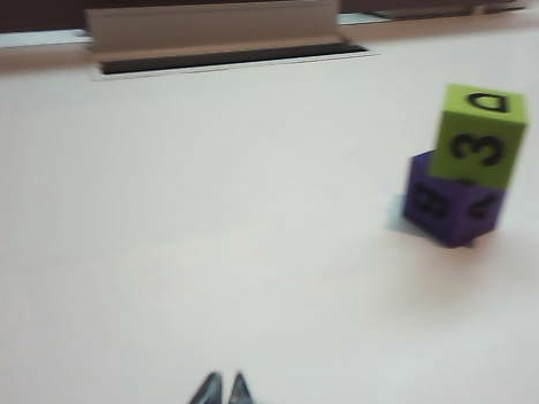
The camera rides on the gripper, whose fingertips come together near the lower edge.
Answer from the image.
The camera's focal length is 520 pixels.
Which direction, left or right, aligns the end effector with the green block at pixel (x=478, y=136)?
right

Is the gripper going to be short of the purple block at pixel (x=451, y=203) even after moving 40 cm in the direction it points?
no

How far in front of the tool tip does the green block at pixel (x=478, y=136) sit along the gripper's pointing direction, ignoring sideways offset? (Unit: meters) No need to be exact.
0.24 m

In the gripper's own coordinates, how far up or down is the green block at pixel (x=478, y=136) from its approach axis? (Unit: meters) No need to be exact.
down: 0.05 m

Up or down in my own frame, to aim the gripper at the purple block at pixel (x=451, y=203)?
down

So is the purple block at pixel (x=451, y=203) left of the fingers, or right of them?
right

